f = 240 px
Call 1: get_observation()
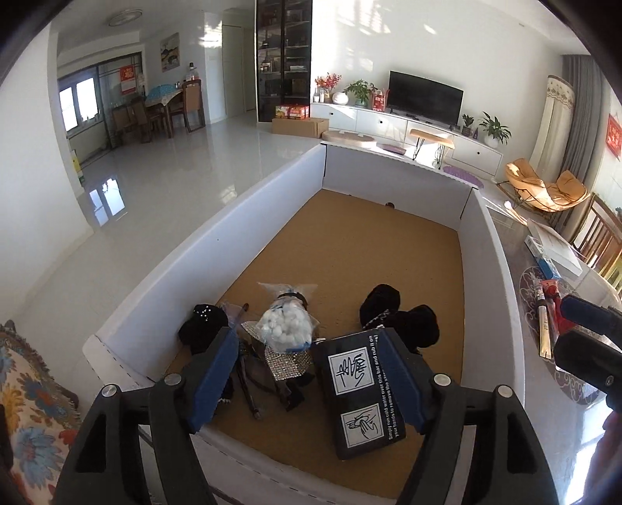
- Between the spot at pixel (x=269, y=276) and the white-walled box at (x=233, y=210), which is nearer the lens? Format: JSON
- {"value": "white-walled box at (x=233, y=210)"}
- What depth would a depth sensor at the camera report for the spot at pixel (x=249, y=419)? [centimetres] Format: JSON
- {"value_cm": 17.3}
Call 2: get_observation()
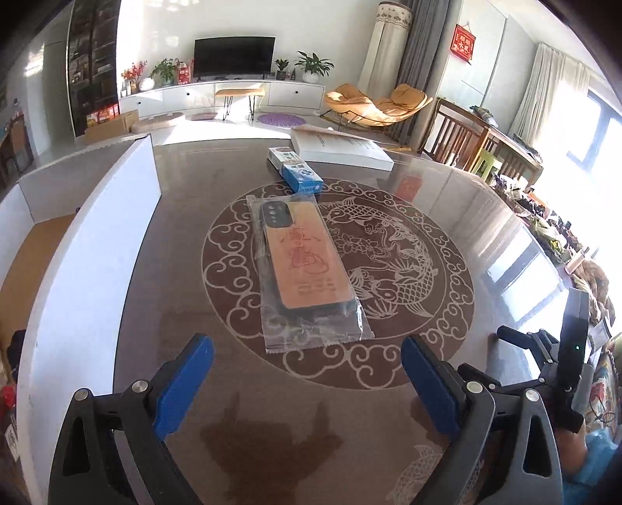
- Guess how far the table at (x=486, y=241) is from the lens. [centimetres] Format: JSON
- {"value_cm": 37.8}
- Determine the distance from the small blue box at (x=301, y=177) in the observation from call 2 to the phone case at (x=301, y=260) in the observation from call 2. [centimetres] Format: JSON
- {"value_cm": 15.5}
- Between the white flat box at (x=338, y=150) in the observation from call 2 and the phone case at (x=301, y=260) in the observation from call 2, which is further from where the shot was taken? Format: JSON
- {"value": "white flat box"}
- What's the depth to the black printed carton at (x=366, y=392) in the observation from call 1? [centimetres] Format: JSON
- {"value_cm": 14.5}
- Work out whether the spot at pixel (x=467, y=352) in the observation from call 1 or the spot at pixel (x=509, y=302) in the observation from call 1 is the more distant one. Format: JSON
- {"value": "spot at pixel (x=467, y=352) in the observation from call 1"}
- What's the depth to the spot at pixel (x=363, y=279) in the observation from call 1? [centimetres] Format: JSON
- {"value_cm": 29.1}
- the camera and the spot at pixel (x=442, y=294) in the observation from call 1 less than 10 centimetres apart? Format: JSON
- {"value": false}
